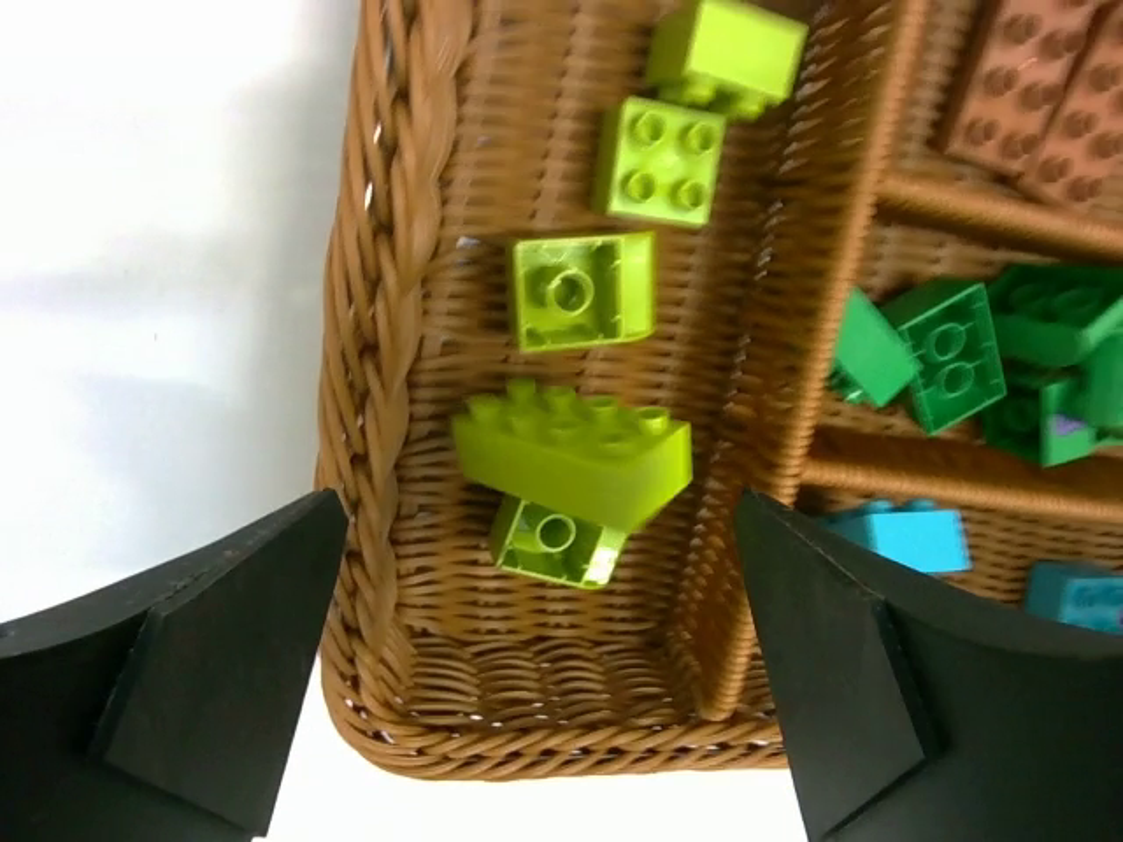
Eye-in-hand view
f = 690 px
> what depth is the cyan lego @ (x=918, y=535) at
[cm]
21.4 centimetres
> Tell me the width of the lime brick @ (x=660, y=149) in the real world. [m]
0.035 metres
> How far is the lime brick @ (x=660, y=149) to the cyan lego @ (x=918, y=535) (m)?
0.142 metres
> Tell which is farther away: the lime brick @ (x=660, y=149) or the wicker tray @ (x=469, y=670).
The wicker tray
